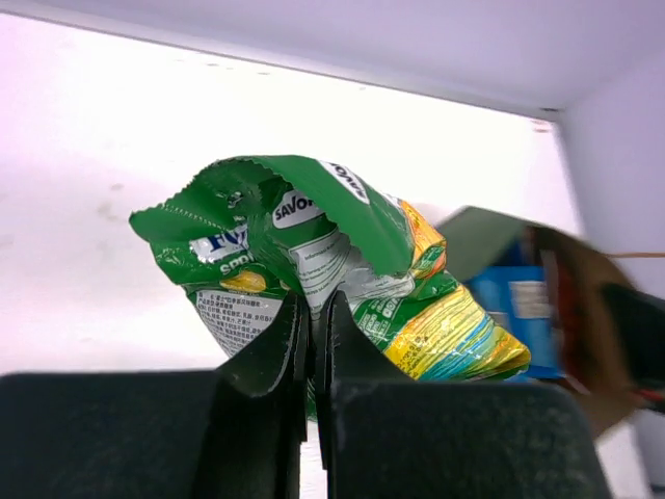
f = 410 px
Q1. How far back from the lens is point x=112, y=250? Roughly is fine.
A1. Maybe 43 centimeters.

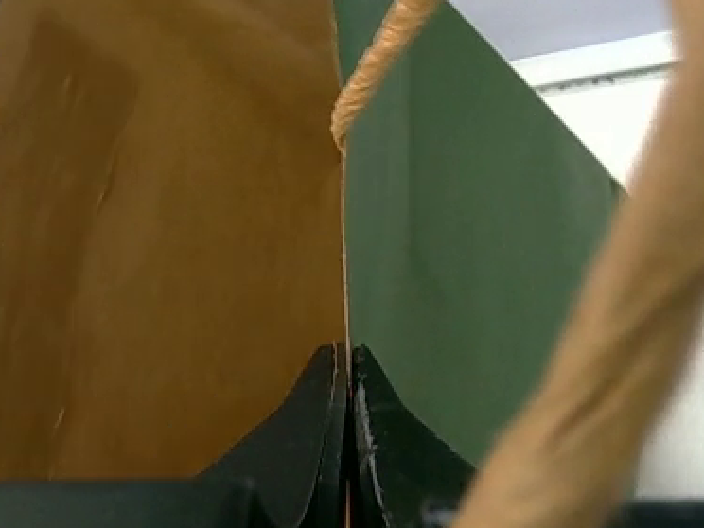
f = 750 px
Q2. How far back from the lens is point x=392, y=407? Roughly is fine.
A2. Maybe 11 centimeters.

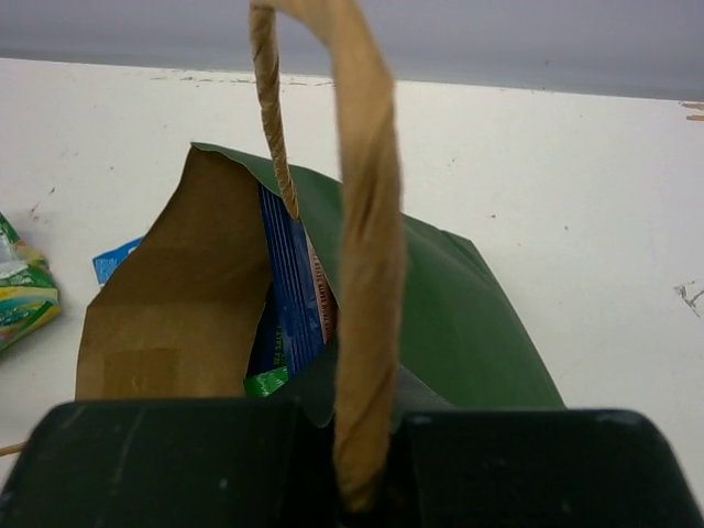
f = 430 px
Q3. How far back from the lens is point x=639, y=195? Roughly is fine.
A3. Maybe 47 centimeters.

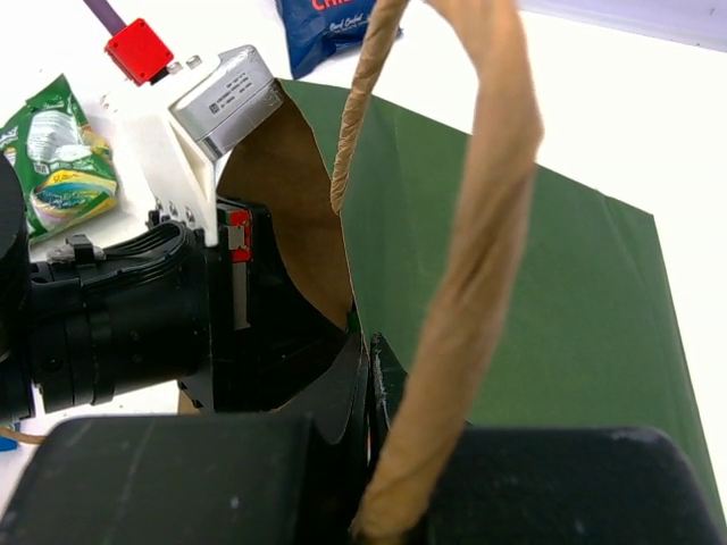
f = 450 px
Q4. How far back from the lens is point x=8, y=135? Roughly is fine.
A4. Maybe 44 centimeters.

